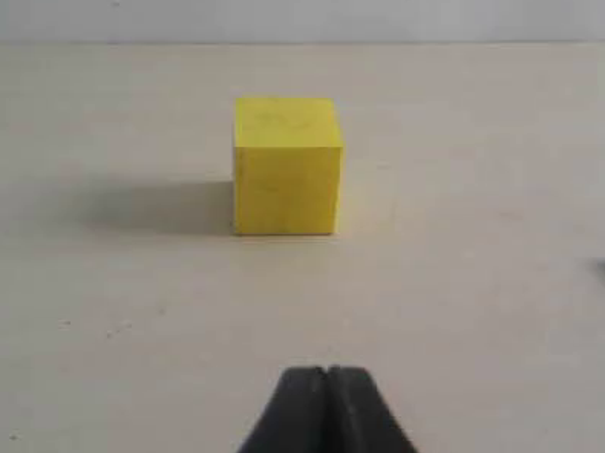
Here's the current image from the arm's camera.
### please estimate depth for the yellow cube at (287, 164)
41.0cm.

### Estimate the distance from the camera to point (569, 241).
46.0cm.

### Roughly how far is point (31, 244) from point (362, 297) in the actual scene?
18.9cm.

### distance from camera to point (31, 244)?
43.1cm.

